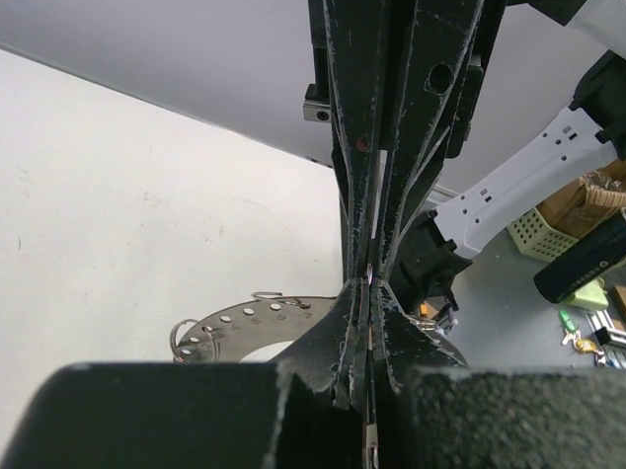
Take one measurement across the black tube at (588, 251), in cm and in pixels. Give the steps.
Real size ≈ 7.1 cm
Endpoints: (580, 239), (603, 272)
Size in pixels = √((603 − 580)² + (272 − 239)²) = 40 px
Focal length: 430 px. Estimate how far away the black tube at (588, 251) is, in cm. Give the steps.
Distance from the camera = focal length × real size / size in pixels = 430 × 7.1 / 40 = 76.3 cm
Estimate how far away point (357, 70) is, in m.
0.15
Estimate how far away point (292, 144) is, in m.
0.74
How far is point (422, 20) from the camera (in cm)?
13.8
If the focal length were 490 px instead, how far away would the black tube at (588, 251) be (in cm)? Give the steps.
Distance from the camera = focal length × real size / size in pixels = 490 × 7.1 / 40 = 87.0 cm
